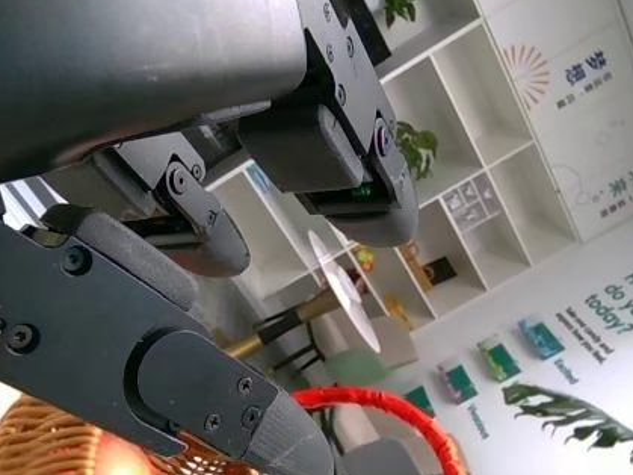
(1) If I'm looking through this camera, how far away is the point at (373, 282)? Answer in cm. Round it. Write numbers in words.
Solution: four hundred three centimetres
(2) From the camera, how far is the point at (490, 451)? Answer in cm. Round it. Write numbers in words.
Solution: two hundred ninety-eight centimetres
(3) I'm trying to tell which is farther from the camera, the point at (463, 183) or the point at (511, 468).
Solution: the point at (463, 183)
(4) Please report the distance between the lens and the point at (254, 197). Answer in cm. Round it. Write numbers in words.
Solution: three hundred fifty-five centimetres
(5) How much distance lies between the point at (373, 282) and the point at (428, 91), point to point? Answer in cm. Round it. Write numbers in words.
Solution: one hundred twenty-eight centimetres
